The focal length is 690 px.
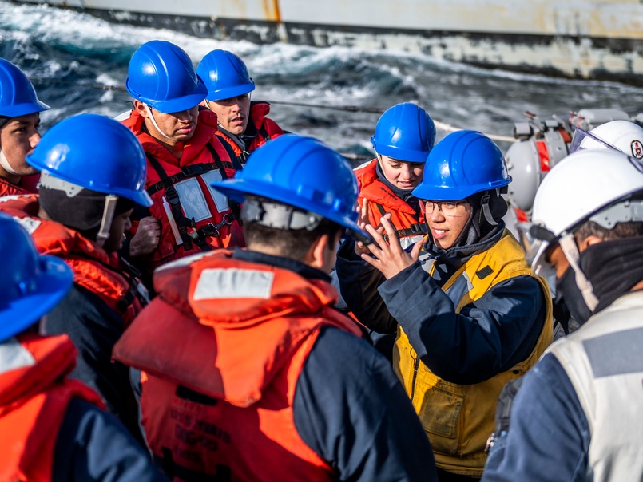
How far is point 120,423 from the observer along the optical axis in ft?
5.32

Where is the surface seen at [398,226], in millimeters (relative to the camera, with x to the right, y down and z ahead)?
(479, -91, 4241)

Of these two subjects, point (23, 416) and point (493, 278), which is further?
point (493, 278)

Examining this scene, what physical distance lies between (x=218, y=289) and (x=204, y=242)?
7.29 ft

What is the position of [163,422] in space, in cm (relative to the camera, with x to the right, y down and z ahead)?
(-44, 50, 189)

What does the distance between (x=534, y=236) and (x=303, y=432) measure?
0.92m

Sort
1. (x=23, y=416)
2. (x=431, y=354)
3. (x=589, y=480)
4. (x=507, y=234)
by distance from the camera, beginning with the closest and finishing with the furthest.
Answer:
(x=23, y=416) < (x=589, y=480) < (x=431, y=354) < (x=507, y=234)

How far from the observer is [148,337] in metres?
1.84

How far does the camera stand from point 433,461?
6.47 ft

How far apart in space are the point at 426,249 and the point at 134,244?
1.54m

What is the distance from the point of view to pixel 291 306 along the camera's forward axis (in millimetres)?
1746

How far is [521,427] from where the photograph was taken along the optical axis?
1766mm

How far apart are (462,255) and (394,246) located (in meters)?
0.42

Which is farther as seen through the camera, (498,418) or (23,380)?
(498,418)

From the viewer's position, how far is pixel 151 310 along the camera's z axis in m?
1.91

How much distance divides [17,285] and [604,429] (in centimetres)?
147

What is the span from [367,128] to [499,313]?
1398 centimetres

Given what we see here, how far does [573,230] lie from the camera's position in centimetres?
199

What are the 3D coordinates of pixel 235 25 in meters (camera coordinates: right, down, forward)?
(-2.81, -7.02, 22.37)

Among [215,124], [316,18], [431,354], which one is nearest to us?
[431,354]

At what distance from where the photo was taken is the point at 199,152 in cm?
410

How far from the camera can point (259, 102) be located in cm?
590

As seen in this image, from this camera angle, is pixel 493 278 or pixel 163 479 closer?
pixel 163 479
